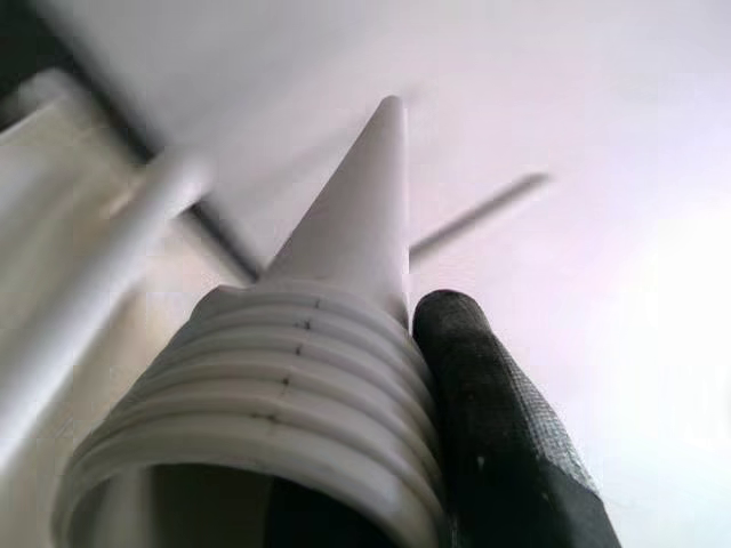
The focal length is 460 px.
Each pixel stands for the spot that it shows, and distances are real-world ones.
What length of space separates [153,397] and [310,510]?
28 millimetres

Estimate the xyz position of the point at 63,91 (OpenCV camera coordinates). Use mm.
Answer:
(-229, -135, 349)

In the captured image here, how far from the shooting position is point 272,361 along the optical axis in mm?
71

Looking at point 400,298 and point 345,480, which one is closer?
point 345,480

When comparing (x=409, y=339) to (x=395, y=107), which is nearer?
(x=409, y=339)

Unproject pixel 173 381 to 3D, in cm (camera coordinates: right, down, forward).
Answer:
(-3.0, 1.7, 7.1)

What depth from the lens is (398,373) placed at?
0.246ft

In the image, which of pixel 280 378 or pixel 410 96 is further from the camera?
pixel 410 96

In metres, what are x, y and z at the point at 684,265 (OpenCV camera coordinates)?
(0.544, -0.009, 0.799)

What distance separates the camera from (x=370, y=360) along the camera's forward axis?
7.5 centimetres

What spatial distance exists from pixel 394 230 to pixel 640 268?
813 mm

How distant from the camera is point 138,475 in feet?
0.239

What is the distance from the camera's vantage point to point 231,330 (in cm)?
7.9

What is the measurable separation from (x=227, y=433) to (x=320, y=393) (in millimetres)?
14

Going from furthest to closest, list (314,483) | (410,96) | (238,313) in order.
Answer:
(410,96) > (238,313) > (314,483)

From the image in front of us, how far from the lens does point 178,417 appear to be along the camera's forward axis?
65 millimetres

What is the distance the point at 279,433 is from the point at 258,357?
0.045 ft

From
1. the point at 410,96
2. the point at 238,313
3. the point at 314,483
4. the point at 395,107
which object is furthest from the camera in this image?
the point at 410,96

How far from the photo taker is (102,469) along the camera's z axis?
0.064 metres

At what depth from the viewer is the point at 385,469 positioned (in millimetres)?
64

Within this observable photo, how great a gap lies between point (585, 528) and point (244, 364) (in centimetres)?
5.0

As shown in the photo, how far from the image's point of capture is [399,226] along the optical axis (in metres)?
0.122
